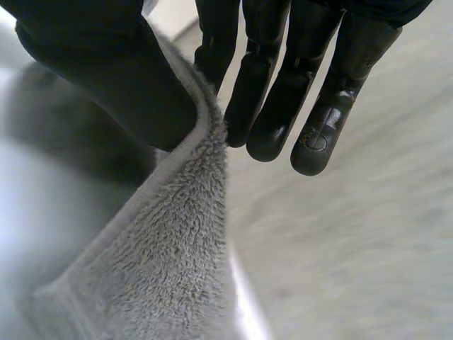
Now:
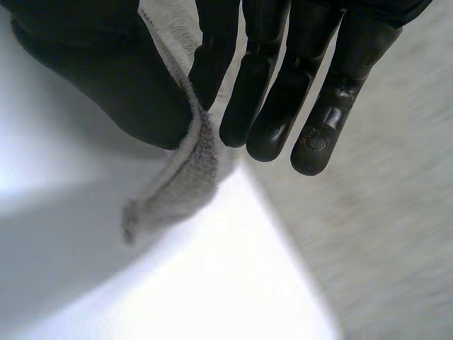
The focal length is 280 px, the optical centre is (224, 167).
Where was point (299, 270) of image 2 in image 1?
out of view
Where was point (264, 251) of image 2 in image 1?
out of view
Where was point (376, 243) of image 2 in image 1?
out of view
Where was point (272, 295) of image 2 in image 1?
out of view
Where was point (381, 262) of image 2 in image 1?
out of view
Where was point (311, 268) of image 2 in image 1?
out of view
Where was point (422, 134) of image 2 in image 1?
out of view
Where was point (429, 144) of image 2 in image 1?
out of view
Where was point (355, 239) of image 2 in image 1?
out of view
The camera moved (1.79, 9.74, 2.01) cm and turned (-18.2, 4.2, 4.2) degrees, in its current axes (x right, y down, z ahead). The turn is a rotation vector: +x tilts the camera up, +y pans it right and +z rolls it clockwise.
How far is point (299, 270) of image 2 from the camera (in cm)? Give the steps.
Match in image 1: out of view, so can't triangulate
Depth ≈ 61.7 cm
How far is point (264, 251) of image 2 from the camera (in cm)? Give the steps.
Match in image 1: out of view, so can't triangulate
Depth ≈ 52.1 cm
